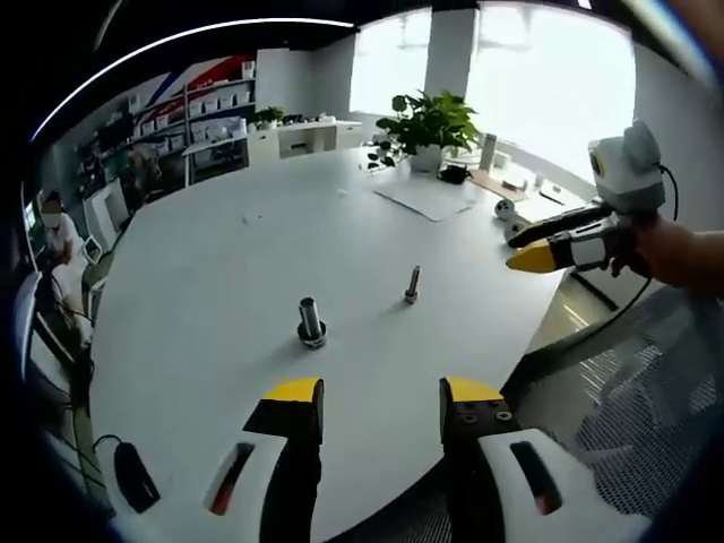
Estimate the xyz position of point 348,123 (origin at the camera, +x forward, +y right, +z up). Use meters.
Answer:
(2.985, -0.419, 2.212)

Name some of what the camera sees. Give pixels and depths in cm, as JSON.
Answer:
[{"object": "slimmer stud", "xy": [413, 284], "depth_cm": 33.6}, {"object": "thicker threaded stud", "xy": [310, 320], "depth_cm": 25.7}, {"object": "potted plant", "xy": [430, 125], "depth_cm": 76.3}, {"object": "white worktop", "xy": [227, 294], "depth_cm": 33.6}]

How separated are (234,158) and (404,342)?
4826 millimetres

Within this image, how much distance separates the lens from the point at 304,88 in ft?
13.932

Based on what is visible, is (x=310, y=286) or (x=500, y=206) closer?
(x=310, y=286)

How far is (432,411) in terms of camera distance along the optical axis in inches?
9.04

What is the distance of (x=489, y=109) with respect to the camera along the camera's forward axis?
201.0 centimetres

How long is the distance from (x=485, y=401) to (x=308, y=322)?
0.702 ft

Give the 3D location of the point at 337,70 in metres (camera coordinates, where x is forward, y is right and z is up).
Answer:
(3.551, -0.826, 4.222)

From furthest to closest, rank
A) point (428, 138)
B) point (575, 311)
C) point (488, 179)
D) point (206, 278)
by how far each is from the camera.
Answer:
point (575, 311) > point (488, 179) > point (428, 138) > point (206, 278)

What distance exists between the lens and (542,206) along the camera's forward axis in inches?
32.95

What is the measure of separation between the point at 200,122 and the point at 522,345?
20.028ft

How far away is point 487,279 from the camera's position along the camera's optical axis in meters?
0.411

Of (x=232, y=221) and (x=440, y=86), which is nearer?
(x=232, y=221)

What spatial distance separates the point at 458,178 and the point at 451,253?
540 mm

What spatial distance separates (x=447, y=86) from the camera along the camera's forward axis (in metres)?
2.125

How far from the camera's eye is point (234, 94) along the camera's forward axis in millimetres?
3424

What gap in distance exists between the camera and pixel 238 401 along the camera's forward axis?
21.3cm
